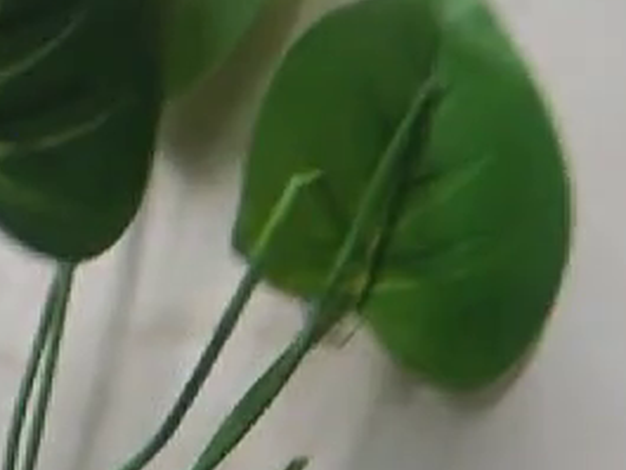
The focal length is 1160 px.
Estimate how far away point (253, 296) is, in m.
0.276
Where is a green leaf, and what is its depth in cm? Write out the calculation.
Position in the image: (407, 98)
Endpoints: (306, 34), (528, 351)
Apparent size = √((528 − 306)² + (351 − 34)²) = 387 px
True size ≈ 8.2 cm
Depth = focal length × true size / apparent size = 1160 × 8.2 / 387 = 24.6 cm
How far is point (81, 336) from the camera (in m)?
0.292
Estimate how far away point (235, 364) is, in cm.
27.4
